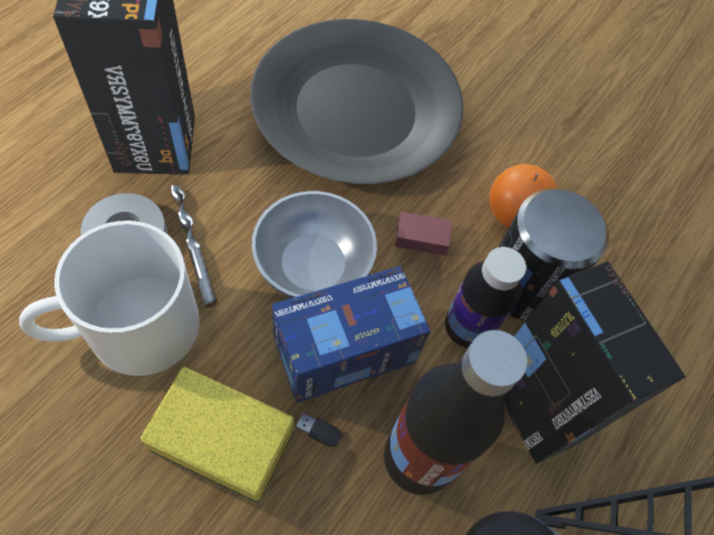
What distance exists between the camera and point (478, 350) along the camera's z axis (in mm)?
345

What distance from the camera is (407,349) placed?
540 mm

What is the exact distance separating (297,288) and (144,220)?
0.491 feet

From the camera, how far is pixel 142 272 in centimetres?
58.7

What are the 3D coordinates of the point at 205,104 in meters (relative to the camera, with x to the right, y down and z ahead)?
(-0.155, -0.168, 0.697)

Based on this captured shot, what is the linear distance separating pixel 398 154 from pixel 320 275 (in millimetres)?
157

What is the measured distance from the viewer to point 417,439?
0.427m

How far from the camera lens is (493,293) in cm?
51.4

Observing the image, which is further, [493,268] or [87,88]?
[87,88]

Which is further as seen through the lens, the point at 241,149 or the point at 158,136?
the point at 241,149

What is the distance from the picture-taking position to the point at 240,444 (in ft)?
1.654

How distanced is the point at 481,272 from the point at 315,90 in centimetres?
30.5

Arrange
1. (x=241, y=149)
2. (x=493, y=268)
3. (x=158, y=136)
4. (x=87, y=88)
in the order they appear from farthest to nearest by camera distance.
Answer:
(x=241, y=149) > (x=158, y=136) > (x=87, y=88) > (x=493, y=268)

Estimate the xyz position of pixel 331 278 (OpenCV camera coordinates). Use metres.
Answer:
(-0.023, 0.010, 0.612)

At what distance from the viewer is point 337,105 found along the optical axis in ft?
2.316

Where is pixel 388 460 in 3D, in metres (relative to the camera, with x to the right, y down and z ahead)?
(0.025, 0.150, 0.524)

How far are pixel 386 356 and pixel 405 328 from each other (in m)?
0.031

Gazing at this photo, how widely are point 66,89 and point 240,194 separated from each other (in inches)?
8.61

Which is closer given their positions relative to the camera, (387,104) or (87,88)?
(87,88)

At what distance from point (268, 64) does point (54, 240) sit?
0.275 metres

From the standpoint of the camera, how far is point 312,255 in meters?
0.621

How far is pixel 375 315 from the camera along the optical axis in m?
0.523

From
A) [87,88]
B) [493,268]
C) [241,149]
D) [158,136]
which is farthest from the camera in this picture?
[241,149]
